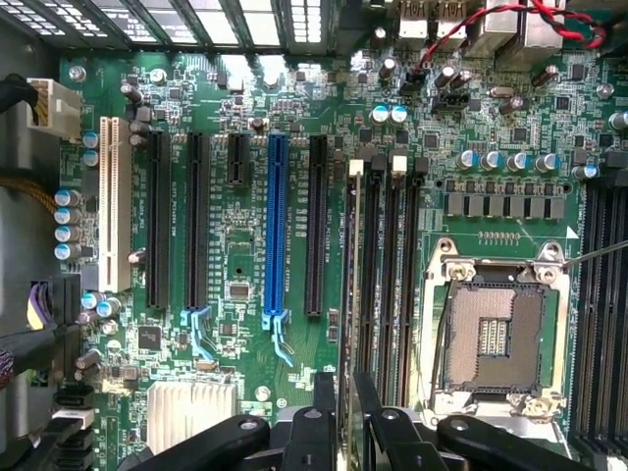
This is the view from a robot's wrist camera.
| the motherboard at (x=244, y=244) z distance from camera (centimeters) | 20.3 |
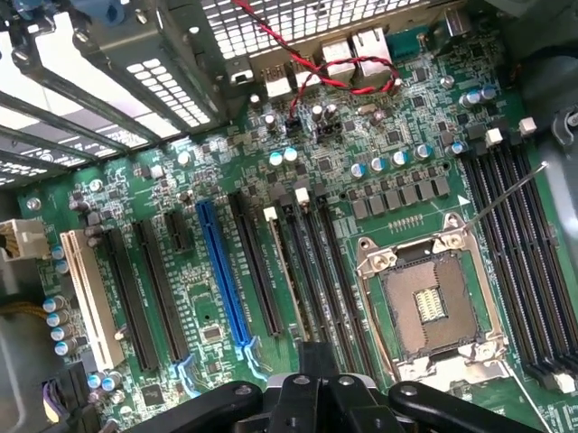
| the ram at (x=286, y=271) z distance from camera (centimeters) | 21.7 |
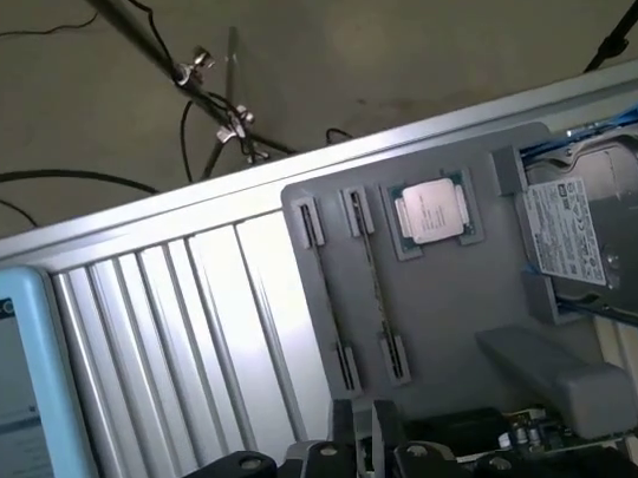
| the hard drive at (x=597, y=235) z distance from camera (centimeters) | 24.7 |
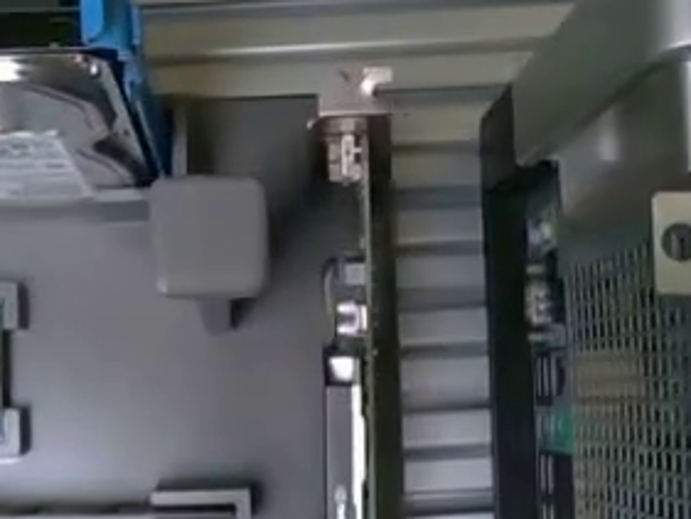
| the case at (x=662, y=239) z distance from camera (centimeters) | 23.5 |
